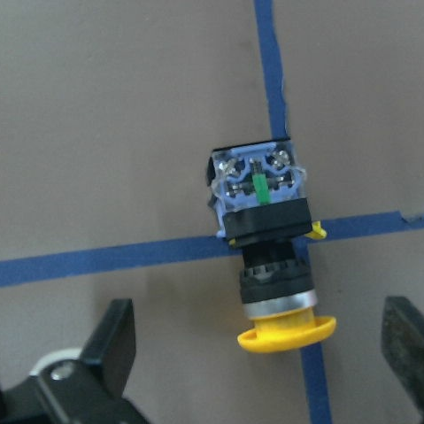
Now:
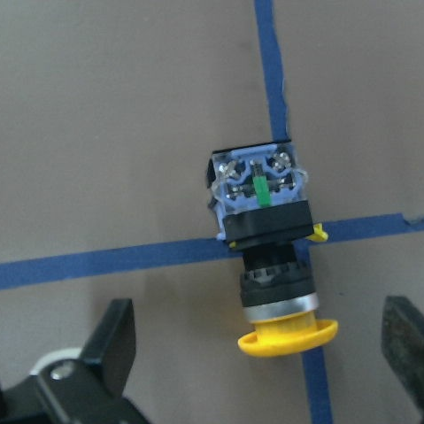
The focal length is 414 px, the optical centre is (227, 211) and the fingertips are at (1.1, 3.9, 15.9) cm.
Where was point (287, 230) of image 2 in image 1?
[286, 227]
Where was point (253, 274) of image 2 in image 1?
[252, 271]
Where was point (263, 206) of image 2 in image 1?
[262, 204]
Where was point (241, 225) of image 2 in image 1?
[240, 222]
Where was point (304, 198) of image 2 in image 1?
[303, 196]
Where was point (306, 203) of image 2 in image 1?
[305, 200]
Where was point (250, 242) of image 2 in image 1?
[249, 240]
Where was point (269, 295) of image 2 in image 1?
[268, 292]
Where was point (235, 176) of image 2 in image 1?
[234, 174]
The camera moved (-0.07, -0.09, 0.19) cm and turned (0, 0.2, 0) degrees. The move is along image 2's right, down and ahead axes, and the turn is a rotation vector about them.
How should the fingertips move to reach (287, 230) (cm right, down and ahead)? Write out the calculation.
In image 1: (286, 227)
Lens distortion: small
Corrected for the turn = (286, 227) rotated by (0, -0.2, 0) degrees = (285, 227)
Shift in y = 227 - 230 = -3 px, too small to triangulate
Depth by eye ~ 15.5 cm
Right of the camera = (x - centre x) * depth / focal length = (287 - 227) * 15.5 / 414 = 2.2 cm
Down from the camera = (y - centre y) * depth / focal length = (230 - 211) * 15.5 / 414 = 0.7 cm
From the fingertips = (right, down, depth) - fingertips = (2.2, 0.7, 15.5) - (1.1, 3.9, 15.9) = (1.1, -3.2, -0.4) cm
Would the fingertips close on that exact spot? no
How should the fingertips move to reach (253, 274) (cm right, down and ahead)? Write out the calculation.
In image 1: (252, 271)
Lens distortion: small
Corrected for the turn = (252, 271) rotated by (0, -0.2, 0) degrees = (251, 271)
Shift in y = 271 - 274 = -3 px, too small to triangulate
Depth by eye ~ 15.5 cm
Right of the camera = (x - centre x) * depth / focal length = (253 - 227) * 15.5 / 414 = 1.0 cm
Down from the camera = (y - centre y) * depth / focal length = (274 - 211) * 15.5 / 414 = 2.4 cm
From the fingertips = (right, down, depth) - fingertips = (1.0, 2.4, 15.5) - (1.1, 3.9, 15.9) = (-0.1, -1.5, -0.4) cm
Would the fingertips close on that exact spot? maybe
